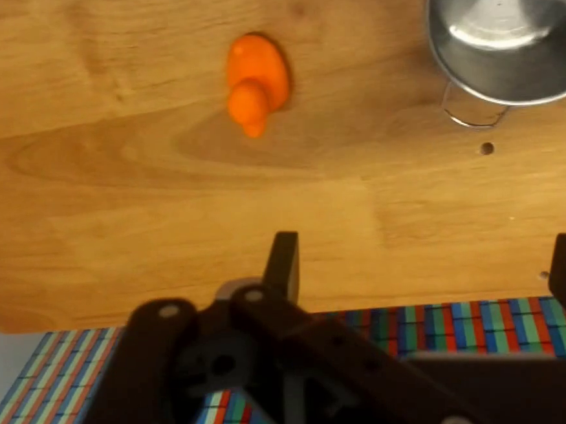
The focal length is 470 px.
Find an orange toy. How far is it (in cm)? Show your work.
Location: (258, 71)
Endpoints: (256, 34), (260, 135)
Span in the image = sqrt((260 - 256)^2 + (135 - 34)^2) = 101 px
True span: about 5.8 cm
Depth = focal length * true span / span in the image = 470 * 5.8 / 101 = 27.0 cm
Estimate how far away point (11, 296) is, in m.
0.471
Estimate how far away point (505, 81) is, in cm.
24.2
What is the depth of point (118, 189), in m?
0.374
